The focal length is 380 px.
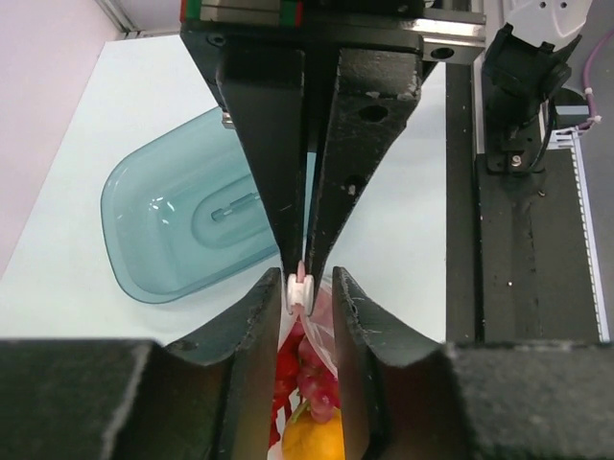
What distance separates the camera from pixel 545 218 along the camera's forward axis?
469 mm

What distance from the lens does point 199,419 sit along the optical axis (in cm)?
5.3

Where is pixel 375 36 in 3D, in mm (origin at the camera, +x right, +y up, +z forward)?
(16, 49, 93)

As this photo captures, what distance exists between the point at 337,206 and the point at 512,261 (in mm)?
403

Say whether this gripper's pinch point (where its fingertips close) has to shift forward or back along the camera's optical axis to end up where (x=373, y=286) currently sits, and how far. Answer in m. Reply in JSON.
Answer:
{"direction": "forward", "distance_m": 0.338}

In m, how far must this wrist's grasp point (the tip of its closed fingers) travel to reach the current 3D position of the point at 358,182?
0.04

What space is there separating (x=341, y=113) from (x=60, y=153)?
77.7 centimetres

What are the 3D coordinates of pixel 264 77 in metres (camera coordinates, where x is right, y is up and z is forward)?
(-0.012, 0.041, 0.097)

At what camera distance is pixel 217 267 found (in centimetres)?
54.0

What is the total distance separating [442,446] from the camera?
0.04 m

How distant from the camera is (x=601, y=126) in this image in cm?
50.4

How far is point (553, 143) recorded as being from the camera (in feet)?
1.66

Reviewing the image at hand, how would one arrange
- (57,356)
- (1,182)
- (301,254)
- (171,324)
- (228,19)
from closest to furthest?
1. (57,356)
2. (228,19)
3. (301,254)
4. (171,324)
5. (1,182)

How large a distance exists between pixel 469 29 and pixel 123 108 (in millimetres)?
760

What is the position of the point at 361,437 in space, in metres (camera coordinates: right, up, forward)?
(0.010, -0.041, 0.075)

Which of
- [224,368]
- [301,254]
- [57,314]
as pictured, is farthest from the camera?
[57,314]

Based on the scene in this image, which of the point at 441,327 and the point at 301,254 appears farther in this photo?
the point at 441,327

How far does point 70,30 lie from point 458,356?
37.00 inches

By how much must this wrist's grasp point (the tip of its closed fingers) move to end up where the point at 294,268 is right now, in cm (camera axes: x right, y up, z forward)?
(-0.5, 0.3, 0.9)

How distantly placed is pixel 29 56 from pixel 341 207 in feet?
2.56

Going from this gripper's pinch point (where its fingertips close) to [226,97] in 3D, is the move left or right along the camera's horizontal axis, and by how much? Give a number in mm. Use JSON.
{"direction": "left", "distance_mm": 21}

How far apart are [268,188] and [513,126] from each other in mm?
496

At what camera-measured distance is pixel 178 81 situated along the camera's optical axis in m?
0.71

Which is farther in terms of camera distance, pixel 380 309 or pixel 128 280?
pixel 128 280

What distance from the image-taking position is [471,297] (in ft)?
1.50

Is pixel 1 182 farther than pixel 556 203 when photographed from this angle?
Yes

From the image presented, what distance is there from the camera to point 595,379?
0.03 meters
